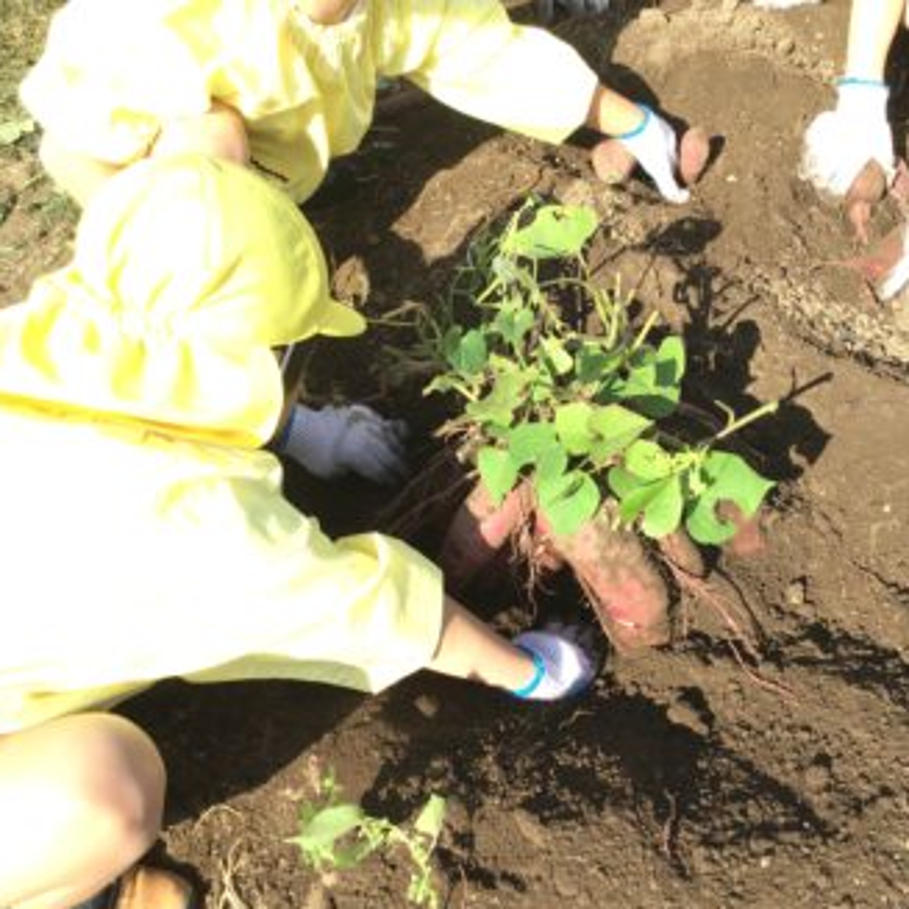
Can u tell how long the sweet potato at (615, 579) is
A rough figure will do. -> Approximately 0.15 m
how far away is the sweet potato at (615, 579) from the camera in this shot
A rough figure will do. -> Approximately 1.58 m
